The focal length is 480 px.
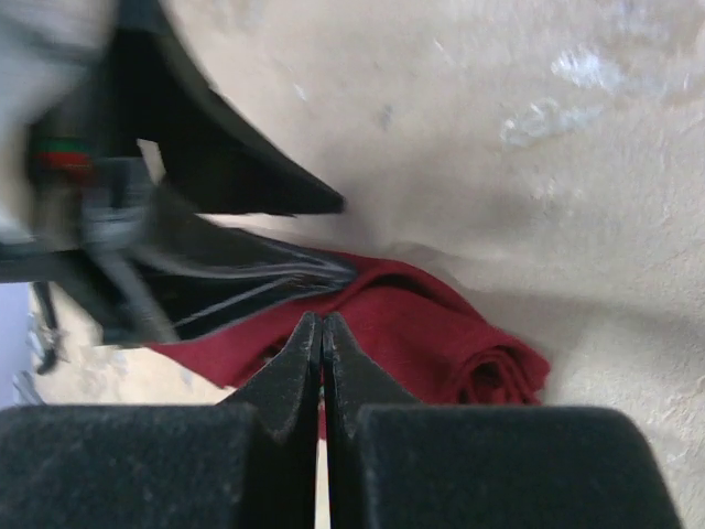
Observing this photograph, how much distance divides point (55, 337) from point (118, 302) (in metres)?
0.420

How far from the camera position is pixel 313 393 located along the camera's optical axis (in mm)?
87

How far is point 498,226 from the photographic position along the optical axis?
0.180 m

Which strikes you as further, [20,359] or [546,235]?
[20,359]

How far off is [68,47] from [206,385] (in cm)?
25.2

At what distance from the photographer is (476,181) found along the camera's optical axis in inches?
7.21

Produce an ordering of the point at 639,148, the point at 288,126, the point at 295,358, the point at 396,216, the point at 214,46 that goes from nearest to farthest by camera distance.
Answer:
the point at 295,358 → the point at 639,148 → the point at 396,216 → the point at 288,126 → the point at 214,46

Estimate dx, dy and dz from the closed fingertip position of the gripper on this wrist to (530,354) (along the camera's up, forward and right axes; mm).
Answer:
(-12, 10, 68)

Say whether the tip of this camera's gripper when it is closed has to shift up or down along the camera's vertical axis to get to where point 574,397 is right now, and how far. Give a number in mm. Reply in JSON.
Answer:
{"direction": "down", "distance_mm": 29}

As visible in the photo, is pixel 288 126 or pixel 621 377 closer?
pixel 621 377

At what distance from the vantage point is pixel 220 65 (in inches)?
10.58

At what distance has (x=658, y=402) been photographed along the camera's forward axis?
15.4 centimetres

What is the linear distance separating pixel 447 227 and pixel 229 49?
0.164m

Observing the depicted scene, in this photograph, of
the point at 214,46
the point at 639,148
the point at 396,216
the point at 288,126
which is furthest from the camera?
the point at 214,46

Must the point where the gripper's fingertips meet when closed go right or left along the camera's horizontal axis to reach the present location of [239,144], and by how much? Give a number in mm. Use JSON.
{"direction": "left", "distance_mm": 30}

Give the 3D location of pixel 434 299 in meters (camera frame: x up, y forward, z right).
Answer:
(-0.013, 0.187, 0.031)

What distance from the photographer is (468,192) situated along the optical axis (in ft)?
0.608

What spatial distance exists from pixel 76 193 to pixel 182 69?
5.7cm

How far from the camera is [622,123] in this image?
5.96 inches

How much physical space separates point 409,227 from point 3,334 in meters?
0.600

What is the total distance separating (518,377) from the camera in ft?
0.523

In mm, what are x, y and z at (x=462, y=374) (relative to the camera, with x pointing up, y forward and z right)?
(-36, 156, 35)

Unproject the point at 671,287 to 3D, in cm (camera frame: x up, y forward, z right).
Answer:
(-0.7, 14.8, 9.6)

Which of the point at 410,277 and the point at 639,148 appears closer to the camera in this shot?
the point at 639,148

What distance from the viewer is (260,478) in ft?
0.131

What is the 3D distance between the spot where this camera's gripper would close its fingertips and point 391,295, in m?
0.046

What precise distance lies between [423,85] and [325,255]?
0.255 ft
